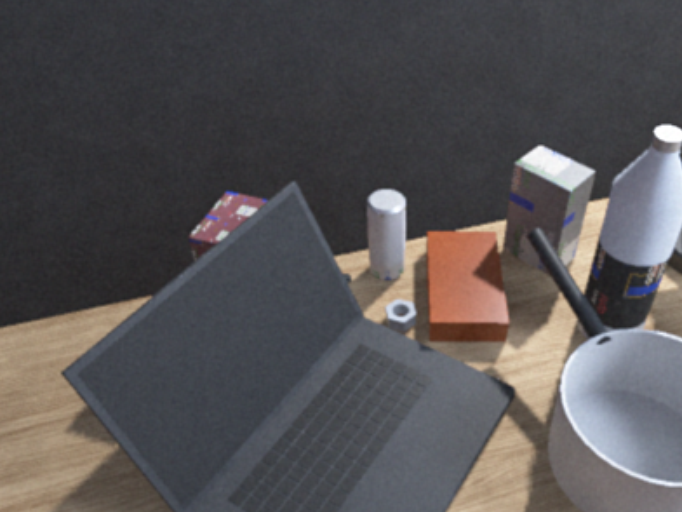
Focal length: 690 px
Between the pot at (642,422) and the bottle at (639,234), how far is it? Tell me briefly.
About 9.2 inches, straight-line.
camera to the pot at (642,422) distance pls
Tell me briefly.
32.1 inches or so.
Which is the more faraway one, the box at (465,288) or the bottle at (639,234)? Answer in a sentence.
I'd go with the box.
